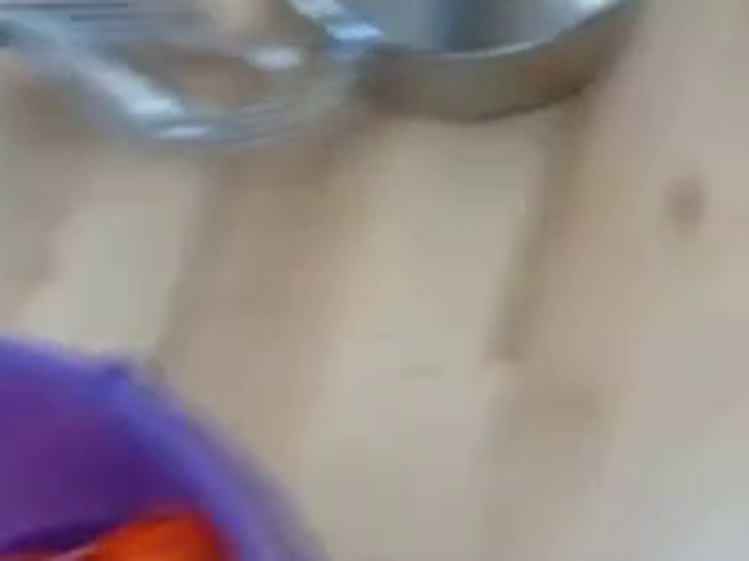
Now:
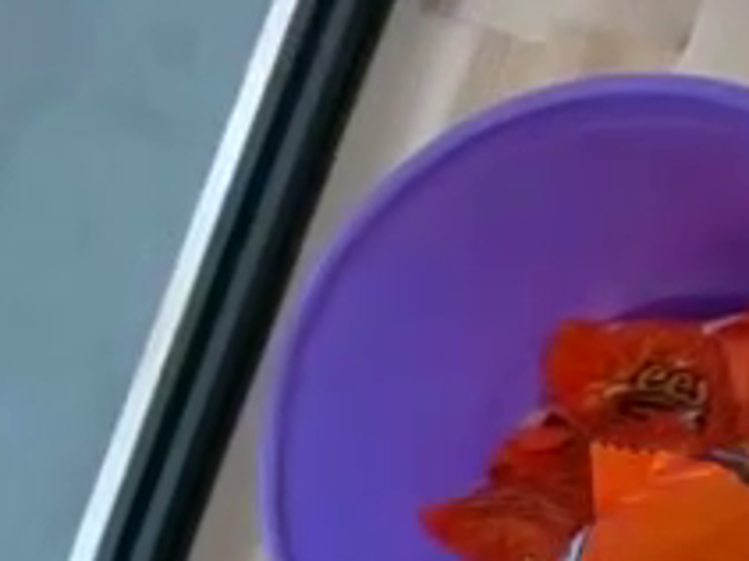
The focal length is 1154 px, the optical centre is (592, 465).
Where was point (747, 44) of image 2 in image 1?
[108, 278]
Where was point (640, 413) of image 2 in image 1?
out of view
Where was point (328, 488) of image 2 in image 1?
out of view
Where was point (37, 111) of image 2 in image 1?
out of view
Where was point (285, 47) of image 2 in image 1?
out of view
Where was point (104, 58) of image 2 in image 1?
out of view
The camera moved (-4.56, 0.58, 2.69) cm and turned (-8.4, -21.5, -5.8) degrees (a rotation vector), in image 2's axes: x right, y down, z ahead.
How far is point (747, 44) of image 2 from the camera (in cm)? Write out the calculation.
Match in image 1: (108, 278)
Lens distortion: small
With the camera's turn undone = (108, 278) rotated by (8.4, 21.5, 5.8) degrees = (587, 94)
Parallax in x = 587 - 747 = -160 px
Pixels from centre = 587 - 592 = -5 px
Depth = (focal length × move right - pixels from centre × move ahead) / parallax = (1154 × (-4.56) - (-5) × 2.69) / (-160) = (-5262.24 - (-13.45)) / (-160) = -5248.79 / (-160) = 32.8 cm
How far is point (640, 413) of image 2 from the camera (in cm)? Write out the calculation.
Match in image 1: out of view, so can't triangulate
Estimated depth ≈ 31.3 cm
